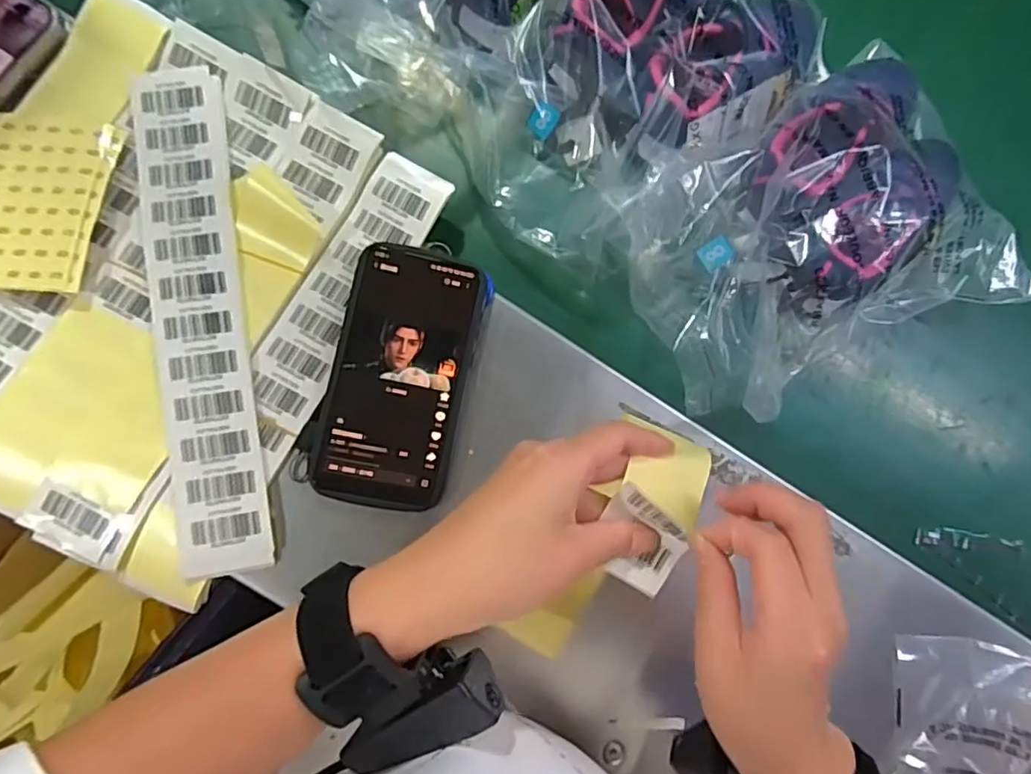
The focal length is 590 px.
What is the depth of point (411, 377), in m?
0.381
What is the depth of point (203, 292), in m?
0.375
